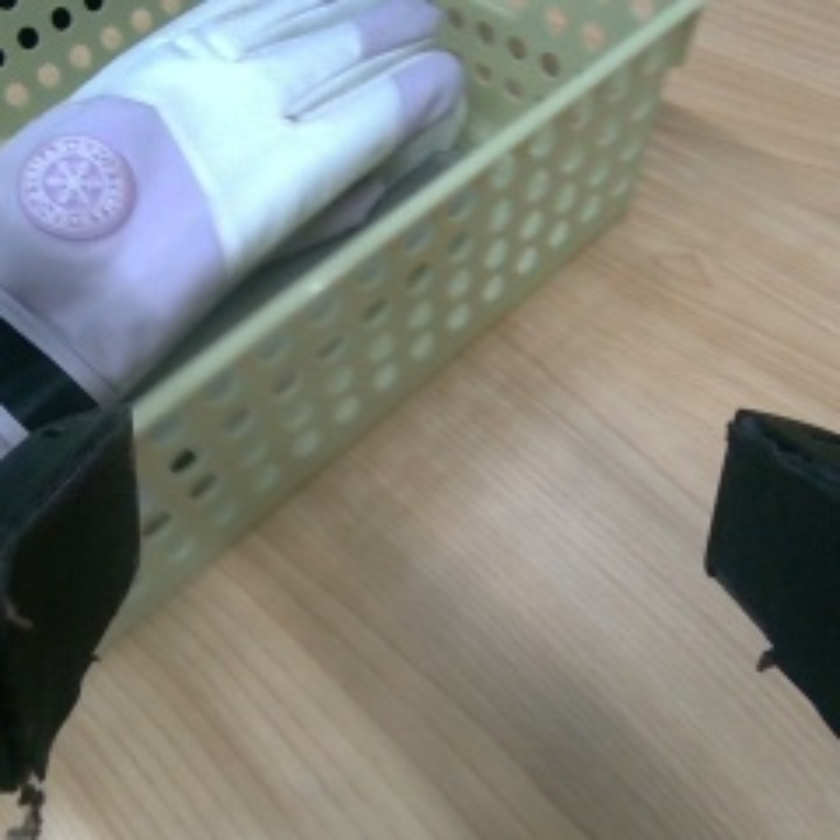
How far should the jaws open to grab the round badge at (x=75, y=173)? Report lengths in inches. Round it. about 1 in
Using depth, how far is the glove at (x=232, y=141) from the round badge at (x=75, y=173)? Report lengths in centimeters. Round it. about 4 cm
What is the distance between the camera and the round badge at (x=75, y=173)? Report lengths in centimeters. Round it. about 20 cm
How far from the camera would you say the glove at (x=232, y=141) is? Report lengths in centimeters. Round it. about 21 cm
